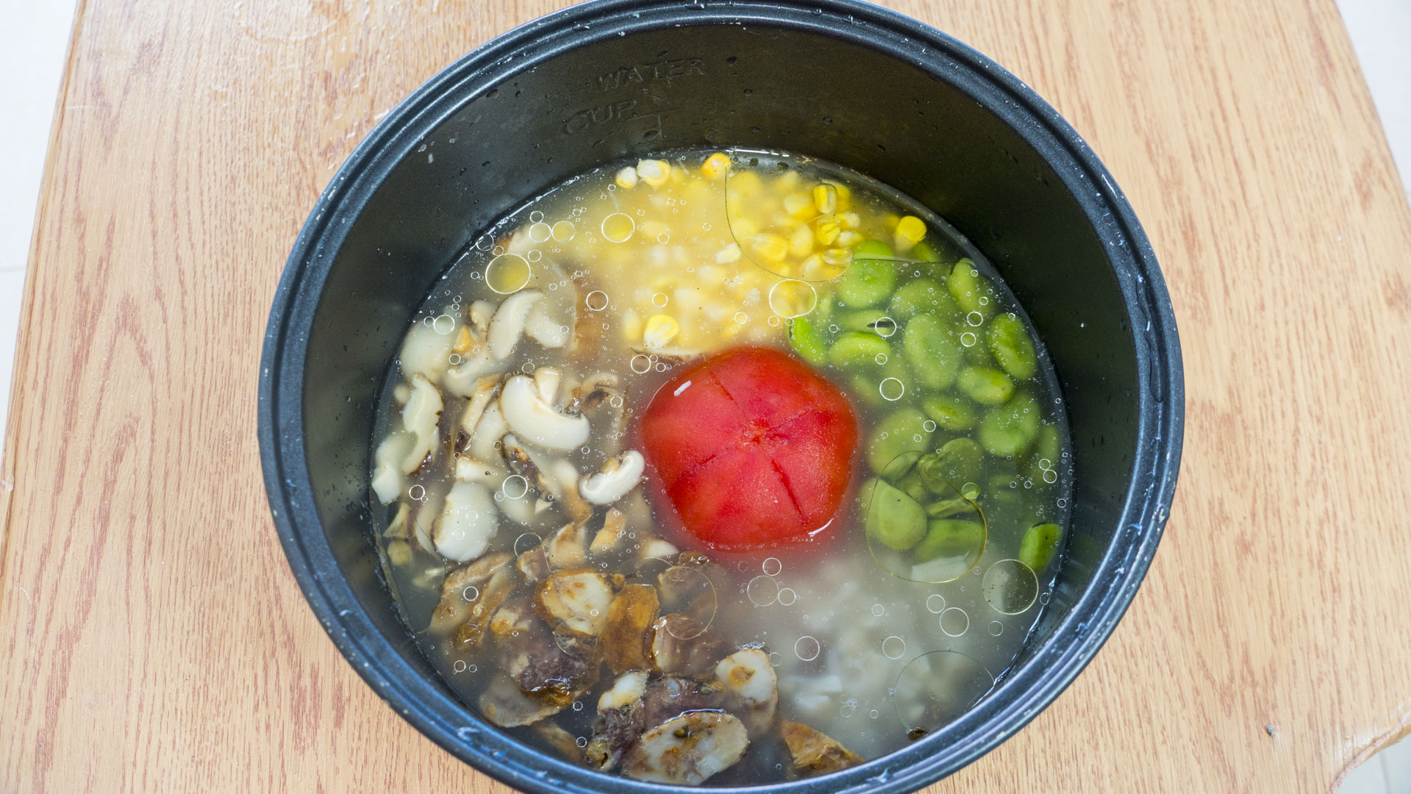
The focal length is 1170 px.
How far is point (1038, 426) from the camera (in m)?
0.364
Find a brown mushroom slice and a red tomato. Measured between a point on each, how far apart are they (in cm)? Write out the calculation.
Brown mushroom slice: pixel (687, 749), depth ~ 32.5 cm
Red tomato: pixel (752, 448), depth ~ 34.6 cm
Gap across the image ~ 8.5 cm
Depth gap = 34.6 - 32.5 = 2.1 cm
Distance = sqrt(gap across the image**2 + depth gap**2) = sqrt(8.5**2 + 2.1**2) = 8.8 cm
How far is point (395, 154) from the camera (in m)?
0.316
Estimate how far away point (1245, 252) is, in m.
0.353
